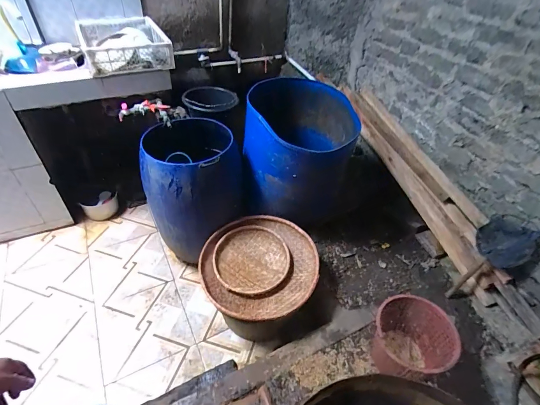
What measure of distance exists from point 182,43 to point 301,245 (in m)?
1.508

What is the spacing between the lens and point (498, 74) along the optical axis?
1258 millimetres

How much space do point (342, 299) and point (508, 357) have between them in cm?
73.0

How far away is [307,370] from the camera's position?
124.9 cm

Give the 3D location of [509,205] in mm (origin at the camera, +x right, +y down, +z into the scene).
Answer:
(1079, 15, 1365)

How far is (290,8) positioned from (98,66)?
1.400 metres

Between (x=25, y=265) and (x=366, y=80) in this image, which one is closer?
(x=25, y=265)

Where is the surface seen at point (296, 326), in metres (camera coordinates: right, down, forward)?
(0.133, 0.613, 1.493)

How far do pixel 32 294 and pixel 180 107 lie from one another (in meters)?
1.245

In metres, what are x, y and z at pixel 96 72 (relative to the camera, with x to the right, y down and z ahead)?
(-0.839, -0.629, 1.467)

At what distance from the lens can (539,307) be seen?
1355mm

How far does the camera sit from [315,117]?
71.03 inches

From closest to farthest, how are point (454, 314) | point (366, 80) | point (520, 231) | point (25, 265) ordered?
point (520, 231) → point (454, 314) → point (25, 265) → point (366, 80)

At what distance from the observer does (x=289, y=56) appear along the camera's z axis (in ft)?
7.746

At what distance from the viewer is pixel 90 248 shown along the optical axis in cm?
181.7

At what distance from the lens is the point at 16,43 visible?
4.900 feet

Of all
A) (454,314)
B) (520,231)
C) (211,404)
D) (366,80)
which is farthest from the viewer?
(366,80)

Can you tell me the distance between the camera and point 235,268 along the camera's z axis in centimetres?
149.3

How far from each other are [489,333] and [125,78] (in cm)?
217.5

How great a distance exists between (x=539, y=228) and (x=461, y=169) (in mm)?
411

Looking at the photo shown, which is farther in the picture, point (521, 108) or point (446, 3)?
point (446, 3)

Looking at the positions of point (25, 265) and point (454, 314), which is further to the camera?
point (25, 265)

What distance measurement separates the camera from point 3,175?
5.031 feet
